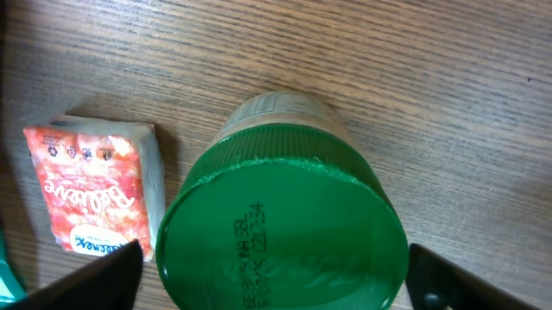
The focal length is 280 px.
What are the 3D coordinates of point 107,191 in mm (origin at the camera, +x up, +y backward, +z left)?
(-18, -133, 80)

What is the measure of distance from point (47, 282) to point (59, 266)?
0.022 meters

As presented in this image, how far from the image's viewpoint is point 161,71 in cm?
13.7

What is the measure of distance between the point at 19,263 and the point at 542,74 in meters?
0.329

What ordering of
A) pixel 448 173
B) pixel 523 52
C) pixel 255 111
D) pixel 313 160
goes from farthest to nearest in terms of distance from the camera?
1. pixel 448 173
2. pixel 523 52
3. pixel 255 111
4. pixel 313 160

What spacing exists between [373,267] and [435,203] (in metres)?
0.109

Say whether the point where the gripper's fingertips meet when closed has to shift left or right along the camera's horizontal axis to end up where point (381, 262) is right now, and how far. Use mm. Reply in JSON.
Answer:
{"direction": "right", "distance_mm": 28}

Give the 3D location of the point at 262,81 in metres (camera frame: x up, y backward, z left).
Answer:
(0.036, -0.137, 0.005)

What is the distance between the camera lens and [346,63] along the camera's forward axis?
13.2 cm

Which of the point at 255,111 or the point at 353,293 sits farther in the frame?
the point at 255,111

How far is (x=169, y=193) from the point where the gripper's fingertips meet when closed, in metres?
0.093

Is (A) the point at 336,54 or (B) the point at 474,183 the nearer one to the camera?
(A) the point at 336,54

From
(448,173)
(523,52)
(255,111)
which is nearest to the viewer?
(255,111)

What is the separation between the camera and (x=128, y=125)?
139 millimetres

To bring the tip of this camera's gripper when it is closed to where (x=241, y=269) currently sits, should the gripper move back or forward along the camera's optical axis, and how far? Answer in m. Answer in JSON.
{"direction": "back", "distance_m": 0.021}

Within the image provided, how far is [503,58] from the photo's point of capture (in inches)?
5.02

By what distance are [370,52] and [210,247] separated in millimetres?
111

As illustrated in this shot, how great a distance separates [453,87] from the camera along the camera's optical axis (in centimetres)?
13.4

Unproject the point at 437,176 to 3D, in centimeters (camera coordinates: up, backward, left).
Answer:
(-1.2, -15.2, -9.0)

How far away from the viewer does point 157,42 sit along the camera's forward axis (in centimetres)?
13.2

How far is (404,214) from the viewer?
0.162 meters

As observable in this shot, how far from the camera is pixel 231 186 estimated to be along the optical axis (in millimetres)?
64

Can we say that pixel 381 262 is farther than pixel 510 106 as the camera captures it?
No

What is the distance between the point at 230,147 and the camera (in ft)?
0.238

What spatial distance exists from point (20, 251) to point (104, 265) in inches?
6.90

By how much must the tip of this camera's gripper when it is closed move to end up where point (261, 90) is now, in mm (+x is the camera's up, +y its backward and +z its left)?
(66, -44, 5)
